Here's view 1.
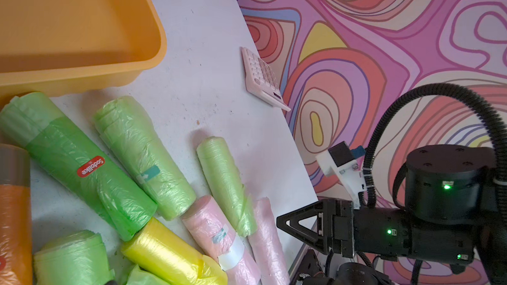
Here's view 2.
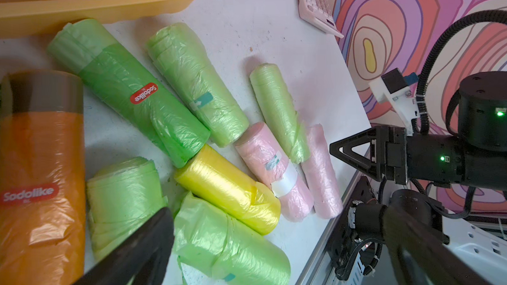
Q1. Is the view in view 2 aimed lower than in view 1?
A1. yes

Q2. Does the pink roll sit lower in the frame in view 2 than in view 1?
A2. no

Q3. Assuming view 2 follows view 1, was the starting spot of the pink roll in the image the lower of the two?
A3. yes

